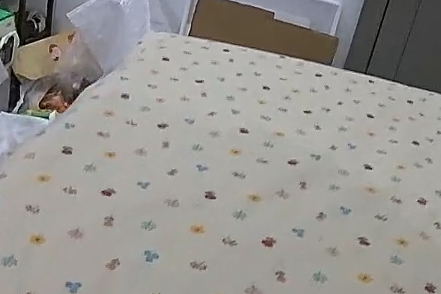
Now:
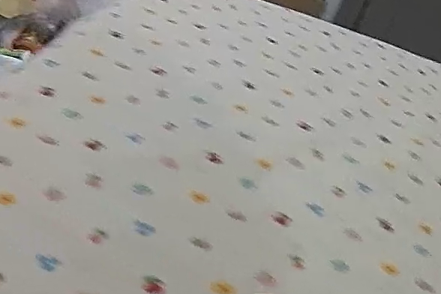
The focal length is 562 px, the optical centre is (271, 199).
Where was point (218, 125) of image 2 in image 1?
[215, 167]
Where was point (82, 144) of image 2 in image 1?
[98, 192]
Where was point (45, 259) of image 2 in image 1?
[70, 284]
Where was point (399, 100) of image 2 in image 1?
[385, 130]
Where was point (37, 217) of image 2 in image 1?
[62, 252]
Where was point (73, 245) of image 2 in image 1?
[92, 272]
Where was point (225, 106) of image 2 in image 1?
[221, 151]
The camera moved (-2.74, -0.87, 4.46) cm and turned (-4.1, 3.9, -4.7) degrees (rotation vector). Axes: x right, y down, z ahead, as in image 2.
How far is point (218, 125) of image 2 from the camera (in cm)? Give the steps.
Match in image 1: (215, 167)
Lens distortion: small
Corrected for the turn = (215, 167) rotated by (4.1, -3.9, 4.7) degrees = (180, 120)
Disparity in x = 180 - 218 = -38 px
Pixels from centre = 180 - 271 = -91 px
Depth = (focal length * move right - pixels from centre * move ahead) / disparity = (562 * (-2.74) - (-91) * 4.46) / (-38) = (-1539.88 - (-405.86)) / (-38) = -1134.02 / (-38) = 29.8 cm
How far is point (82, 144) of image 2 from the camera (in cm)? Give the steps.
Match in image 1: (98, 192)
Lens distortion: too large to triangulate
Depth: about 24.4 cm
